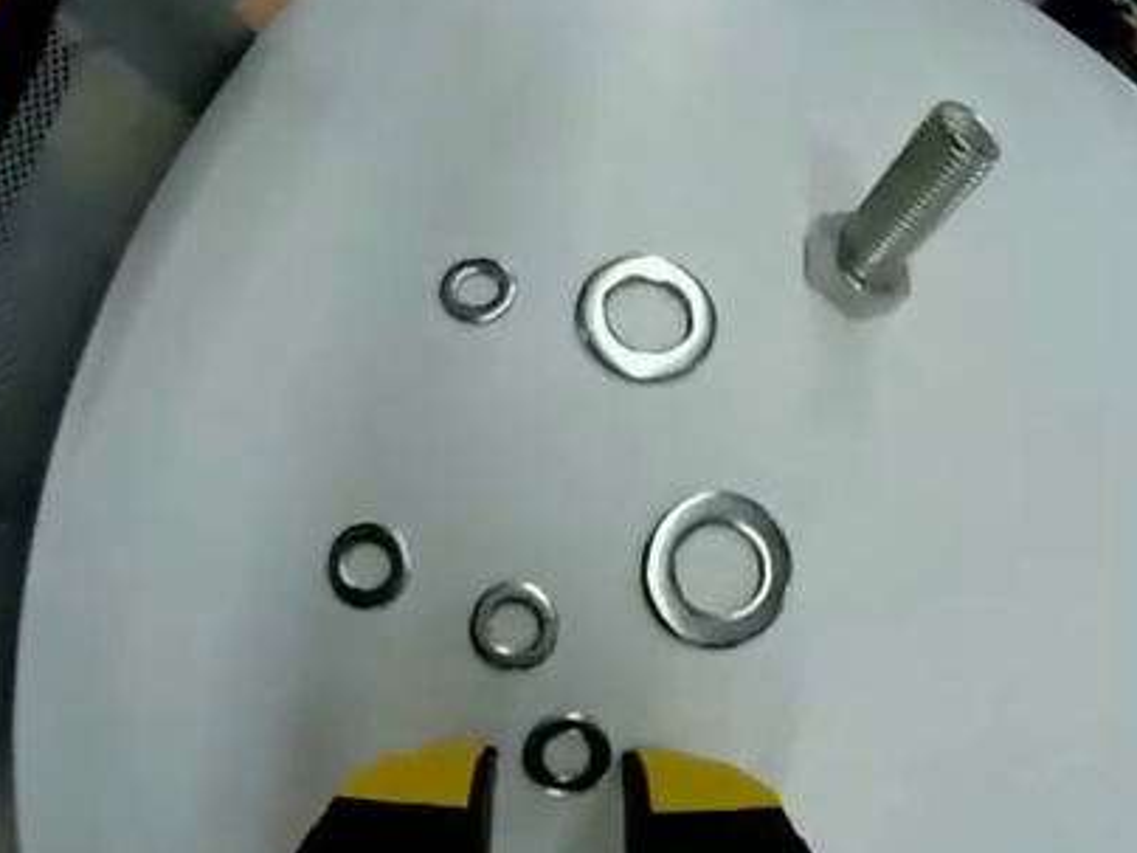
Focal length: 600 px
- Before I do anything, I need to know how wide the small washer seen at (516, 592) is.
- 19 mm
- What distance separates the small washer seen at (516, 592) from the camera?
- 131 mm
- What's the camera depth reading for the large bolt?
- 132 mm
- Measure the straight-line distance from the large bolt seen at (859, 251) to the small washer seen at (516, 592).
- 124 mm
